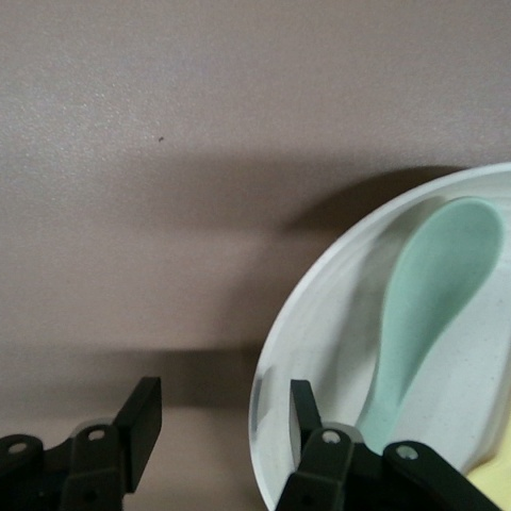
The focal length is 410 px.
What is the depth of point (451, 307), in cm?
16.2
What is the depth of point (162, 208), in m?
0.16
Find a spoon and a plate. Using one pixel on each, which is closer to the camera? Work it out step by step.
Spoon: pixel (449, 256), depth ≈ 15.6 cm
Plate: pixel (324, 338), depth ≈ 17.7 cm
Depths: 15.6 < 17.7
Closer to the camera: spoon
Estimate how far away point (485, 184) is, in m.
0.15
